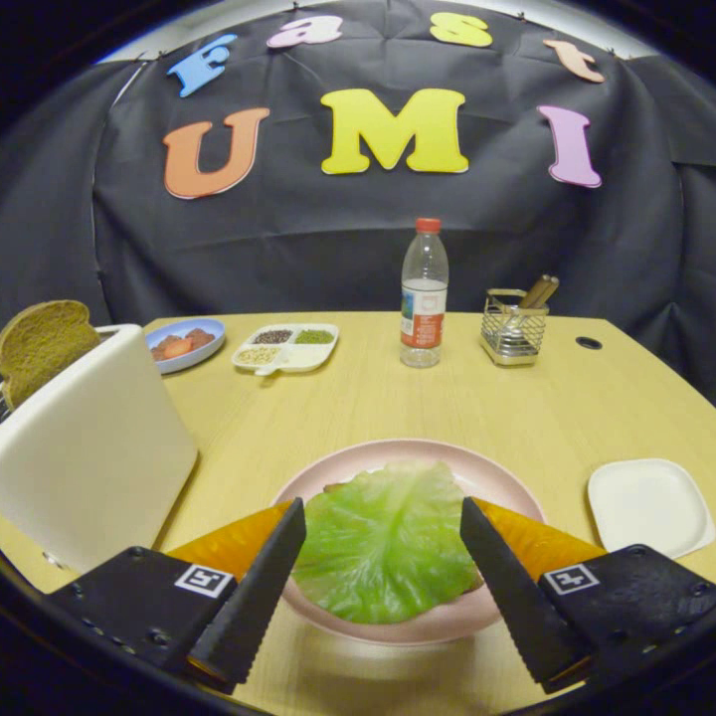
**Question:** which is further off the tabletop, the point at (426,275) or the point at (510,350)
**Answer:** the point at (426,275)

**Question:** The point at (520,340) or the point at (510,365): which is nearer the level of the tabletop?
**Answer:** the point at (510,365)

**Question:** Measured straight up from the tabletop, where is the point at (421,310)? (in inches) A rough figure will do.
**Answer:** 4 inches

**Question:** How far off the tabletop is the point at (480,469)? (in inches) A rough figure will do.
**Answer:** 1 inch

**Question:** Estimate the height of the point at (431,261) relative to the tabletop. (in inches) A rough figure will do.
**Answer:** 7 inches

